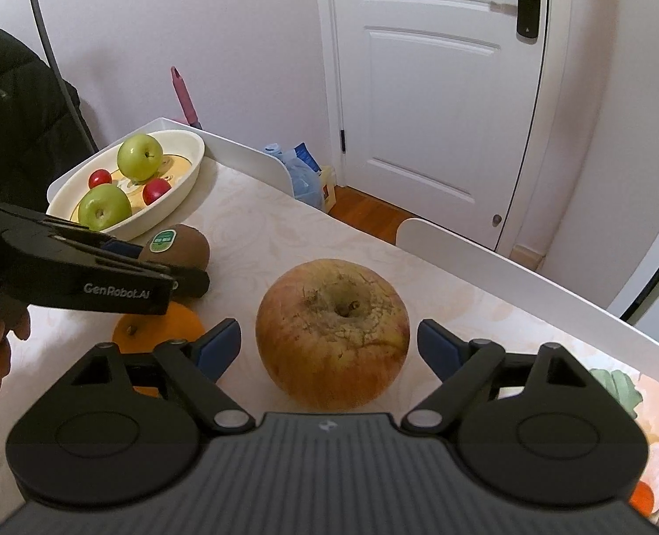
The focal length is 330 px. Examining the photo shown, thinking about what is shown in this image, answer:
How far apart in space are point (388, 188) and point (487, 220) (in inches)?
17.97

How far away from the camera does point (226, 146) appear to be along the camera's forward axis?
30.1 cm

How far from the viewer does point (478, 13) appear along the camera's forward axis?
658 millimetres

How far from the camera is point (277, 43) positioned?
942 mm

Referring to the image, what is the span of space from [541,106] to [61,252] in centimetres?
106.3

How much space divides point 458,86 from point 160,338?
42.30 inches

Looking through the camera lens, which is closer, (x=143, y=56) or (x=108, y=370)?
(x=108, y=370)

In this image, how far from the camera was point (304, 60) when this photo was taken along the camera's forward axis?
3.499 feet

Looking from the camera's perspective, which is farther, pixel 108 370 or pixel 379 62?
pixel 379 62

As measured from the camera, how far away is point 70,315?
0.687 feet

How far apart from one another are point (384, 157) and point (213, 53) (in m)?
0.790

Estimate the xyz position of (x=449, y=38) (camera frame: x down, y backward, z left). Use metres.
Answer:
(-0.697, -0.776, -0.374)

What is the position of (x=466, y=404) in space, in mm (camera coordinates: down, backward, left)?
(30, -63, -30)

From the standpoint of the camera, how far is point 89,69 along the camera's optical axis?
54.3 centimetres

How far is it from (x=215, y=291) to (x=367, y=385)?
0.146 m

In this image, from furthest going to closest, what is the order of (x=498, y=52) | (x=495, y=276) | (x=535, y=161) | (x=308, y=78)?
(x=308, y=78), (x=535, y=161), (x=498, y=52), (x=495, y=276)

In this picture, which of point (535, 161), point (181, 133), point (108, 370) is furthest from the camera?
point (535, 161)

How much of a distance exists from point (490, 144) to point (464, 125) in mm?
109

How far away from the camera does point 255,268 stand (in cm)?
23.1

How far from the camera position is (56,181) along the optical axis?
30.1 centimetres

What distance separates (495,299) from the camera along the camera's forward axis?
0.189m

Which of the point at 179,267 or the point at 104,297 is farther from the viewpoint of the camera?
the point at 179,267

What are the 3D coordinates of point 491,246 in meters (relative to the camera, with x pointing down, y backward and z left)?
(-0.077, -1.204, -0.653)
